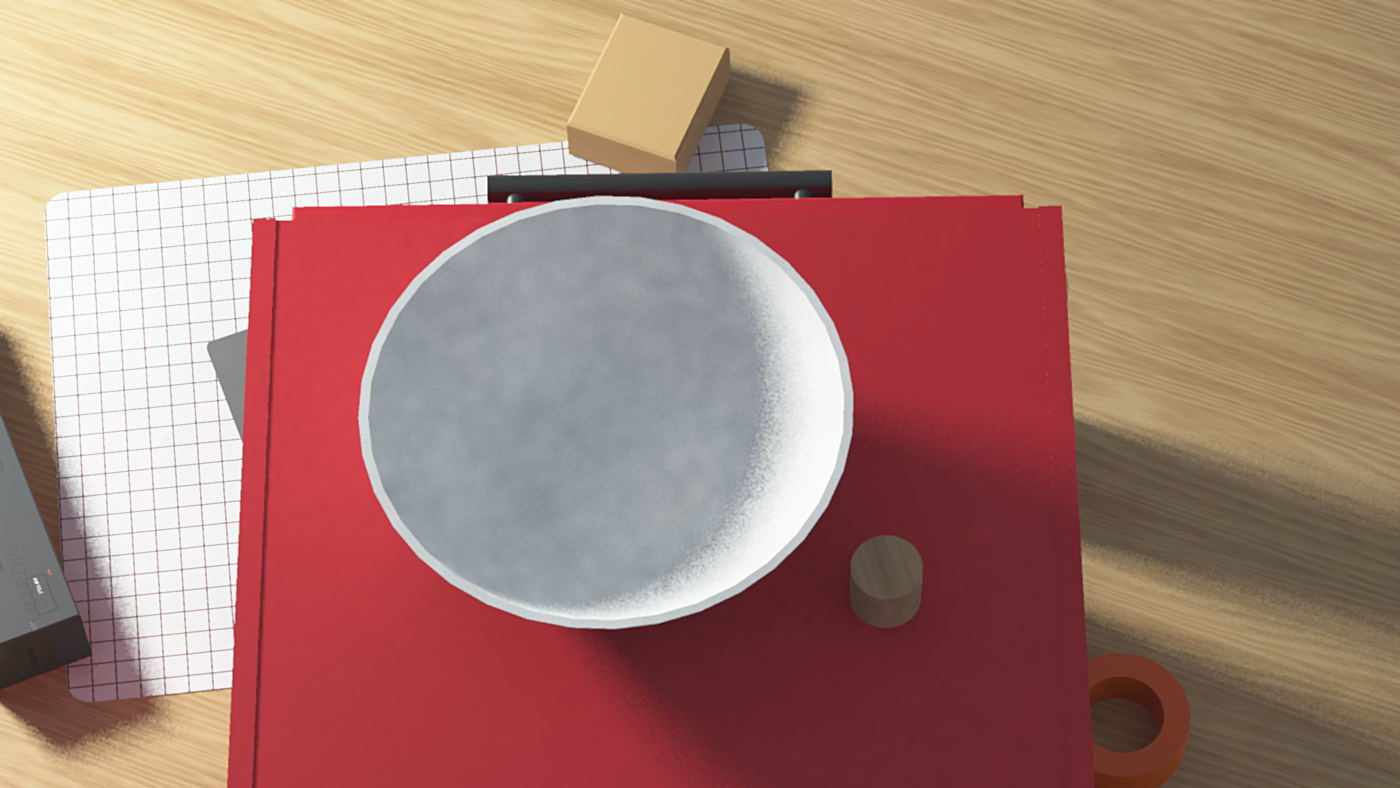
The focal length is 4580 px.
(1) Determine the physical width of the bowl. [feet] Answer in JSON.
Solution: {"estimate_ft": 0.5}
(2) Which is the more distant of the bowl and the block near [648, 99]? Answer in JSON.
Solution: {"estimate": "block"}
(3) For this image, determine the depth of the roll of tape. [feet] Answer in JSON.
Solution: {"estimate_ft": 5.7}
